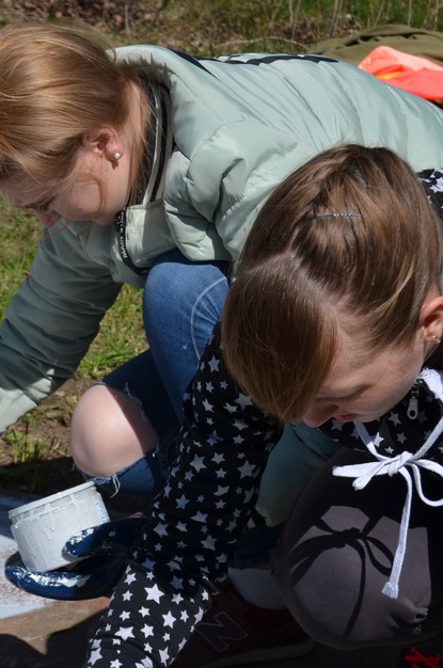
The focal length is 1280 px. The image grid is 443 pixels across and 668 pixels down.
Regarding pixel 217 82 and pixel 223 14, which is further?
pixel 223 14

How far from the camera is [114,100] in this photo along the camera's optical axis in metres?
2.18

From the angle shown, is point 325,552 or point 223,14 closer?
point 325,552

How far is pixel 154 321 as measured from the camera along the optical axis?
225 cm

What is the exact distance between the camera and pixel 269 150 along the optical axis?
2.17 meters

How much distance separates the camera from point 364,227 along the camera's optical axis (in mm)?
1473

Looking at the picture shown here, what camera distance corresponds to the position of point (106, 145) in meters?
2.18

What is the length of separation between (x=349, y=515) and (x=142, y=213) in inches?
28.0

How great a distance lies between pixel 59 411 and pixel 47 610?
1055mm

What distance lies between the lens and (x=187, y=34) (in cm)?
634

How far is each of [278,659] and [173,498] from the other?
0.57 meters

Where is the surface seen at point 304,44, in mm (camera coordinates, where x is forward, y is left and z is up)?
(5664, -358, 1245)

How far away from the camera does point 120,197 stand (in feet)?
7.33

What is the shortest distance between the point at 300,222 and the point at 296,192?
50 millimetres

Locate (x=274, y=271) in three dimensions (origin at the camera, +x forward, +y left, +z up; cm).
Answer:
(148, -6, 7)

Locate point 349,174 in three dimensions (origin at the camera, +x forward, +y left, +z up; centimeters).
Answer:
(152, -15, 19)

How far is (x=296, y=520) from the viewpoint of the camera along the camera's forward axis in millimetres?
1916

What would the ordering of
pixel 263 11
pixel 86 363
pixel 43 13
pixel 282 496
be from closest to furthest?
pixel 282 496 → pixel 86 363 → pixel 263 11 → pixel 43 13

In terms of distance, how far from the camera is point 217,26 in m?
6.30

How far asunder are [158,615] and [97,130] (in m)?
0.83

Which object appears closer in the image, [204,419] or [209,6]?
[204,419]

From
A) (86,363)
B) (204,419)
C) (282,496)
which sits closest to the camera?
(204,419)

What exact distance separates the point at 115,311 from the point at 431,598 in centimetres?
222
